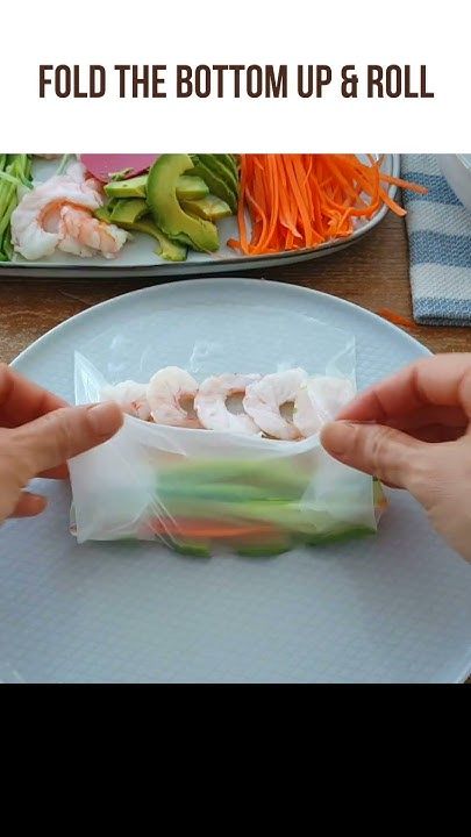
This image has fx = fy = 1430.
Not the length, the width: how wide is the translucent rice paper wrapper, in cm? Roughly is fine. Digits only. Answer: 16
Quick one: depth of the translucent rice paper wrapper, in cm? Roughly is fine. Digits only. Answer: 71
